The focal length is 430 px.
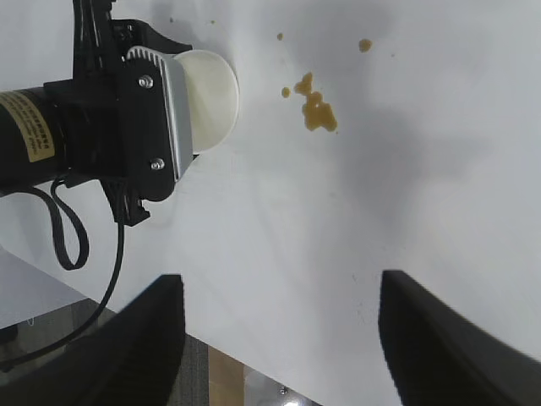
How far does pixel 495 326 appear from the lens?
28.1 cm

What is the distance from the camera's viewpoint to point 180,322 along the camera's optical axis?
0.382 feet

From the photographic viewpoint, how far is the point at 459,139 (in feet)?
0.935

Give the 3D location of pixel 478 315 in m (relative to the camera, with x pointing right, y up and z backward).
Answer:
(0.134, -0.080, -0.287)

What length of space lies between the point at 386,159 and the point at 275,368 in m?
0.207

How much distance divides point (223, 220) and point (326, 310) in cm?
12.6

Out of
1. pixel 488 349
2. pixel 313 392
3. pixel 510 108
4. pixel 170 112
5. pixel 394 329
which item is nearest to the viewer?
pixel 488 349

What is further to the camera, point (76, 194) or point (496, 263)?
point (76, 194)

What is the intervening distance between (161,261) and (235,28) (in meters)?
0.245

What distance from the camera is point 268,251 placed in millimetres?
379

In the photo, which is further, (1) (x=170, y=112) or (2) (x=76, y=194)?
(2) (x=76, y=194)

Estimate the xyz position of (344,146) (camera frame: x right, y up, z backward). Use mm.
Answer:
(54, 36, -331)

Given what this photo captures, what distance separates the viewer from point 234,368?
1.363 ft

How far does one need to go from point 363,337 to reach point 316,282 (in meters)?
0.055

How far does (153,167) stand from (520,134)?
21.8 centimetres

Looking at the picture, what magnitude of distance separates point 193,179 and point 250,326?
14.9 cm

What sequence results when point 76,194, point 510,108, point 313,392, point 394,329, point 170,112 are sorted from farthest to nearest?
1. point 76,194
2. point 313,392
3. point 510,108
4. point 170,112
5. point 394,329

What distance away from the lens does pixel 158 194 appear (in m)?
0.242

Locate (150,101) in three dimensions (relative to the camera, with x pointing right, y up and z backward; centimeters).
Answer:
(-6.4, 4.8, -22.6)

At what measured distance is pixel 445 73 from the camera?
0.287 m

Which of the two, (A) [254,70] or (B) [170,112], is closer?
(B) [170,112]

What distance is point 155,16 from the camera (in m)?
0.435

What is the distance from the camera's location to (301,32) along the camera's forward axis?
345mm
